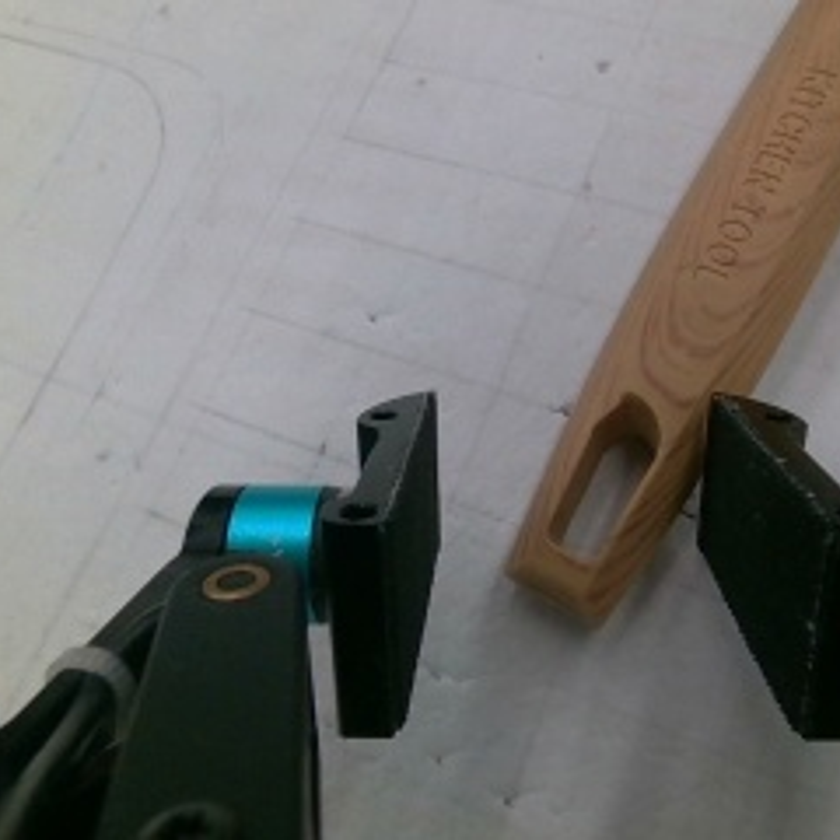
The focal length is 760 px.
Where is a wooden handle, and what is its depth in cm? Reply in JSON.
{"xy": [726, 281], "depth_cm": 10.8}
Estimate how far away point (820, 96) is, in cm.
11.2
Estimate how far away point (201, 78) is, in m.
0.160
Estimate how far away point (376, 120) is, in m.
0.149
